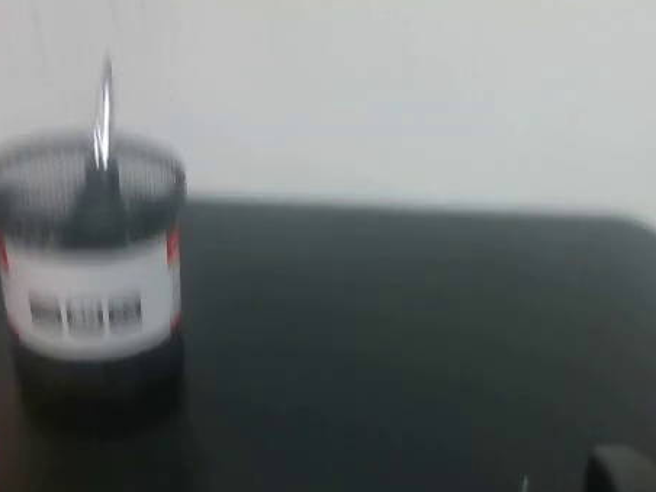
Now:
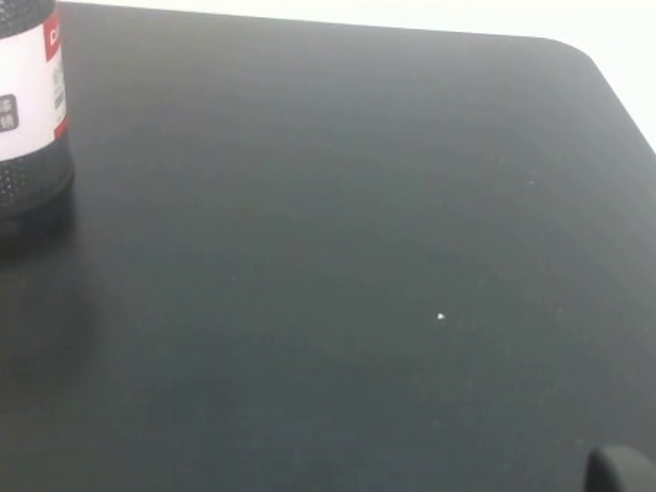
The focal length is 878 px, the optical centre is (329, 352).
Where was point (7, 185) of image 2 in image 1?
[129, 371]
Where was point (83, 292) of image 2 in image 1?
[193, 473]
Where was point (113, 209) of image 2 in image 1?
[220, 391]
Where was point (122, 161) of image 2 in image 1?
[227, 344]
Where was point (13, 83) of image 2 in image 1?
[139, 288]
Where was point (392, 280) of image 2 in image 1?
[478, 459]
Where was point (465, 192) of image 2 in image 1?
[545, 368]
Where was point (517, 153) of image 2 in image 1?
[594, 328]
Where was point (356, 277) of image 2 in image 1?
[443, 456]
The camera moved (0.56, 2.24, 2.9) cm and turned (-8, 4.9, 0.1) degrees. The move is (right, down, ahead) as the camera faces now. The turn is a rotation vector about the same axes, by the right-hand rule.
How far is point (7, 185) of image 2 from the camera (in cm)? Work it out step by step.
Same point in image 1: (129, 371)
Lens distortion: small
Without the rotation = (129, 371) rotated by (8, -4.9, -0.1) degrees = (46, 247)
Disparity in y = 247 - 185 = 62 px
Pixels from centre = 247 - 352 = -105 px
Depth = (focal length · move down - pixels from centre · move ahead) / disparity = (878 · 2.24 - (-105) · 2.9) / 62 = (1966.72 - (-304.5)) / 62 = 2271.22 / 62 = 36.6 cm
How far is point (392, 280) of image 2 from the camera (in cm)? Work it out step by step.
Same point in image 1: (478, 459)
Lens distortion: small
Without the rotation = (478, 459) rotated by (8, -4.9, -0.1) degrees = (401, 335)
Disparity in y = 335 - 280 = 55 px
Pixels from centre = 335 - 352 = -17 px
Depth = (focal length · move down - pixels from centre · move ahead) / disparity = (878 · 2.24 - (-17) · 2.9) / 55 = (1966.72 - (-49.3)) / 55 = 2016.02 / 55 = 36.7 cm
